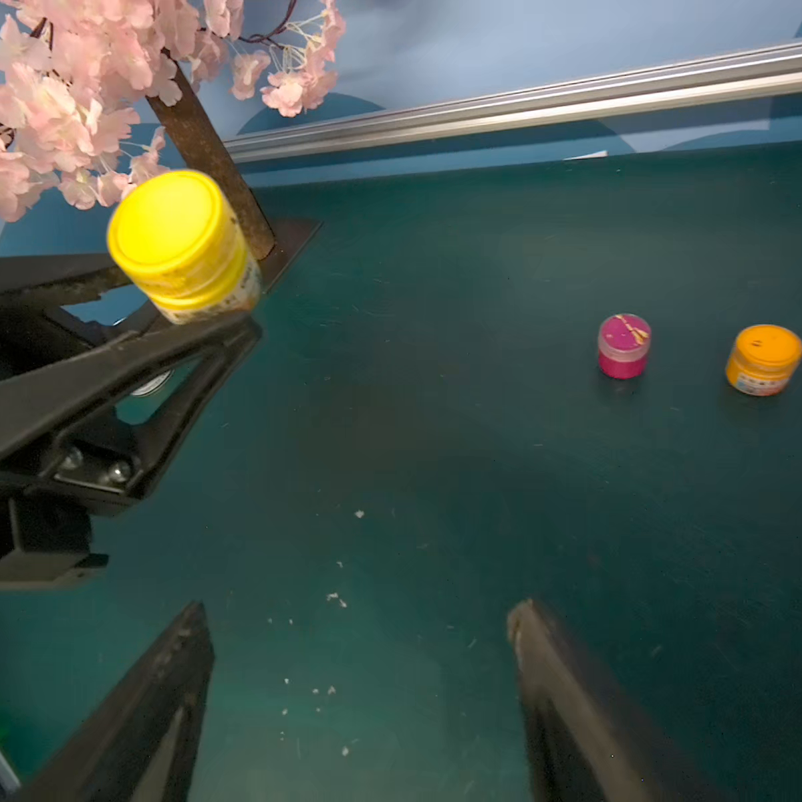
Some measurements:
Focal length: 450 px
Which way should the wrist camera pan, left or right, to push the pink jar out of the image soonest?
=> left
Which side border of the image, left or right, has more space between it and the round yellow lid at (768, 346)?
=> left
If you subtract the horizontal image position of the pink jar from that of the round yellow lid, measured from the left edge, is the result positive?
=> yes
